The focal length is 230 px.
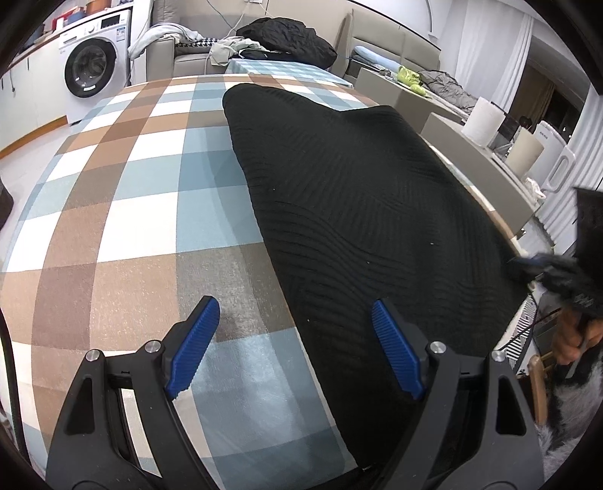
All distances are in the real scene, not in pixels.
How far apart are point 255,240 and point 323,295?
7.9 cm

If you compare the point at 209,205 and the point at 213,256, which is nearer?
the point at 213,256

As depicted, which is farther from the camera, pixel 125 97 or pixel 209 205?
pixel 125 97

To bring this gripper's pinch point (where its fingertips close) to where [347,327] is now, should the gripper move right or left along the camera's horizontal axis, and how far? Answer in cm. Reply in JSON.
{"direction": "right", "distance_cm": 3.0}

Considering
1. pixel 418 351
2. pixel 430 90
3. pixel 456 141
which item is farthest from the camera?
pixel 430 90

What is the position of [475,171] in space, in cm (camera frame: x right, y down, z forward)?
(46.8, -16.4, 44.8)

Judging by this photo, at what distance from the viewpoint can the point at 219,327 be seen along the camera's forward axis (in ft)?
0.438

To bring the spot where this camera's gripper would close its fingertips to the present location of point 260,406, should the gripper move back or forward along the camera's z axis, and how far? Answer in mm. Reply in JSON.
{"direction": "back", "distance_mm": 25}

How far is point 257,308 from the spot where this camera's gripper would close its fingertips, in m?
0.034

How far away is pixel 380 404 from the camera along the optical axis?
99mm

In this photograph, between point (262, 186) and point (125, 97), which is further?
point (125, 97)

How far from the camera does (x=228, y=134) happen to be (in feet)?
0.953

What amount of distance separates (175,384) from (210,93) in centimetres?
50.3

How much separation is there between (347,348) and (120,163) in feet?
0.981

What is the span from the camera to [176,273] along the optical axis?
0.150m

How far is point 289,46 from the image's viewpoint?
4.712 feet

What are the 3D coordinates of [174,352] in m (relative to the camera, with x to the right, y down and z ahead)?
(-0.044, 0.043, 0.069)

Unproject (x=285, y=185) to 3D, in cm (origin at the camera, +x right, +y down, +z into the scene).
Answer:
(-0.7, -3.8, 17.5)

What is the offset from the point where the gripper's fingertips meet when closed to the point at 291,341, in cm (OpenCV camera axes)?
(-0.2, 3.4, 0.7)

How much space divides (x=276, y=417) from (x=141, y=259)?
0.146 meters

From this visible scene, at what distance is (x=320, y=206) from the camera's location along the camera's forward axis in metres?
0.171

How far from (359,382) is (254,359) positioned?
6.4 cm

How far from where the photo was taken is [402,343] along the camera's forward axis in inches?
3.06

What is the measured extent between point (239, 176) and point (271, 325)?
157mm

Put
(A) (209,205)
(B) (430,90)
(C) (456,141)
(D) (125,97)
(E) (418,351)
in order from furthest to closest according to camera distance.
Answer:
(B) (430,90), (C) (456,141), (D) (125,97), (A) (209,205), (E) (418,351)

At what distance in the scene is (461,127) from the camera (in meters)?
0.575

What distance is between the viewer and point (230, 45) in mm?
1225
